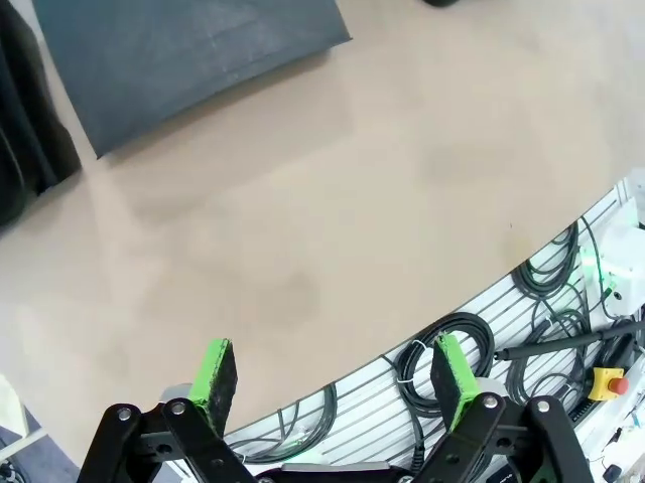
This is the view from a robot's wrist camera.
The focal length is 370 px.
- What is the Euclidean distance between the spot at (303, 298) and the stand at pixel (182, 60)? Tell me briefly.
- approx 22.8 centimetres
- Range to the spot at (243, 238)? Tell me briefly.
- Estimated at 31.6 centimetres.
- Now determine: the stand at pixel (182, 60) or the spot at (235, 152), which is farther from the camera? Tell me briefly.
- Looks like the spot at (235, 152).
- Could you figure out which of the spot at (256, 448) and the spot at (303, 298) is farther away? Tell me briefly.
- The spot at (256, 448) is farther.
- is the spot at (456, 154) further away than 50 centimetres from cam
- no
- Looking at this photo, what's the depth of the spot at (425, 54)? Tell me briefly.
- I'd estimate 32.0 centimetres.
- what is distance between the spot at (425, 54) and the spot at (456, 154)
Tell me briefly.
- Approximately 10.7 centimetres.
